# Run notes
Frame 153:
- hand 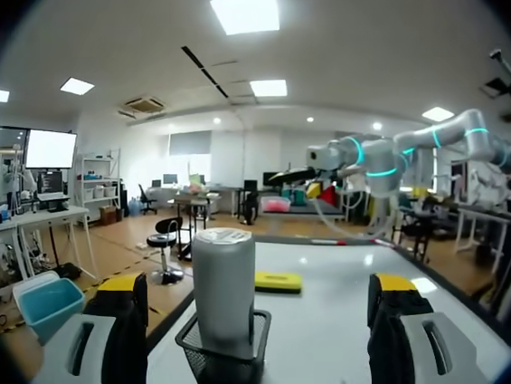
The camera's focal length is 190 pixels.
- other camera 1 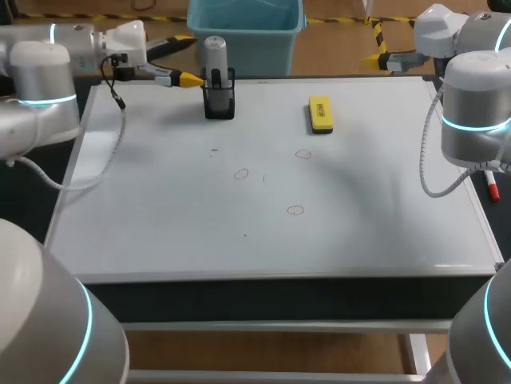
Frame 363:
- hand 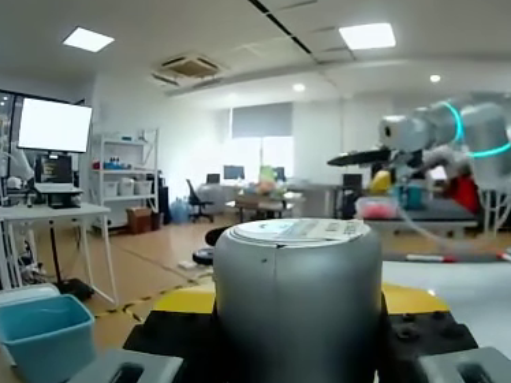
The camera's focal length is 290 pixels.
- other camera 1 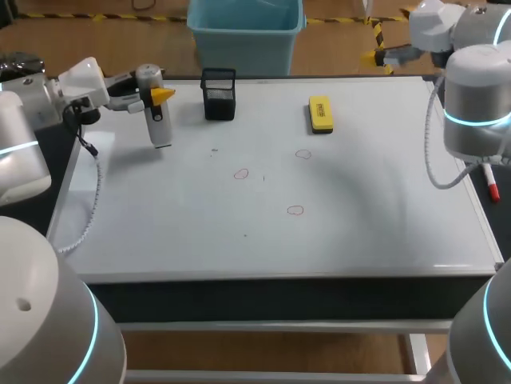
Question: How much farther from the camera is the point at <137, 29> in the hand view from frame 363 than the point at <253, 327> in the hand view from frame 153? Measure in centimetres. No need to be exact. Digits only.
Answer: 270

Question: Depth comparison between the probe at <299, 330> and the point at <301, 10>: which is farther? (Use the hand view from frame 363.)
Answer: point at <301, 10>

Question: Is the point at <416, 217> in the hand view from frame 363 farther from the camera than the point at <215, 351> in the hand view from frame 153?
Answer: Yes.

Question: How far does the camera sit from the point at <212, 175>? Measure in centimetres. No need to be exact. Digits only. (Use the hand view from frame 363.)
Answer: 582

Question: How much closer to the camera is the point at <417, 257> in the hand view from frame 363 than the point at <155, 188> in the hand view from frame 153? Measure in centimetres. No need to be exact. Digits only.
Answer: 420

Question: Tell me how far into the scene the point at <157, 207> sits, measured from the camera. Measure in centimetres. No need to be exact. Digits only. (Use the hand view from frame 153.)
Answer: 487

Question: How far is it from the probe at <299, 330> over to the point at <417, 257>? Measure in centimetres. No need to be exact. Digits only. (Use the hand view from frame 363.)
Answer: 77

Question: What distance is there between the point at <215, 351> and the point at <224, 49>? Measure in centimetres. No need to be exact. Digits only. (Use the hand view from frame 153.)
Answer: 268

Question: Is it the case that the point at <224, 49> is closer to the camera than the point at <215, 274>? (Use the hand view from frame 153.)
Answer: No.

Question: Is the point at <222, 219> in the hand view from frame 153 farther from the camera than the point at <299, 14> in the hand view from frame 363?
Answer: Yes.

